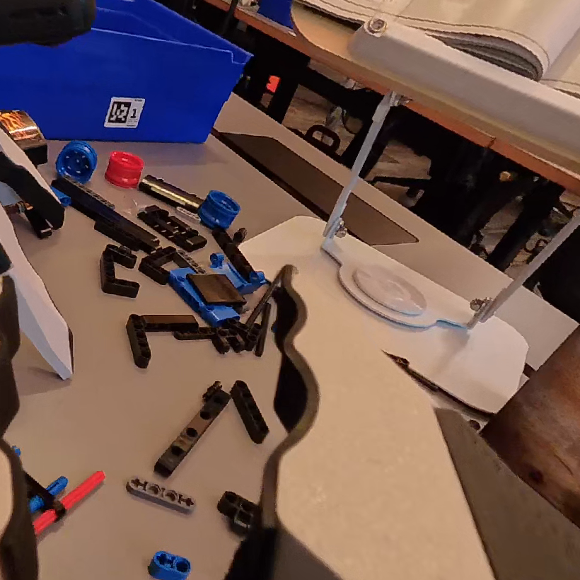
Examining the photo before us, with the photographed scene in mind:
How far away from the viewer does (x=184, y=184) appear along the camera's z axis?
0.540 metres

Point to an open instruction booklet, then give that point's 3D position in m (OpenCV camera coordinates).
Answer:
(496, 6), at (0.111, -0.166, 0.393)

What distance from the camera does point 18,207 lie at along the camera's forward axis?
35.8 centimetres

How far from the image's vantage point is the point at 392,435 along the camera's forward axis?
0.297 ft

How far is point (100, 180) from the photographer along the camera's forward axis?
47.3cm

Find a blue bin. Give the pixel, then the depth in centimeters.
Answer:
(114,79), 50.7 centimeters

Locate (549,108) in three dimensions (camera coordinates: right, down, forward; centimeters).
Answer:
(13.4, -9.9, 37.5)

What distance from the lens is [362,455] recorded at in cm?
8.5

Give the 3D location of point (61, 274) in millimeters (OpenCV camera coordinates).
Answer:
(-148, -11, 339)

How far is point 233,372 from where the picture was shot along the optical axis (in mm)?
337

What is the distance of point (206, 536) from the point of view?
0.766 ft

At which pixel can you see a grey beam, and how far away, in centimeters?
(162, 494), 23.5 centimeters

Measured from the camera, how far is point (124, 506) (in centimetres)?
22.6

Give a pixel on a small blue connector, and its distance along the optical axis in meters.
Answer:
(169, 566), 0.208 meters
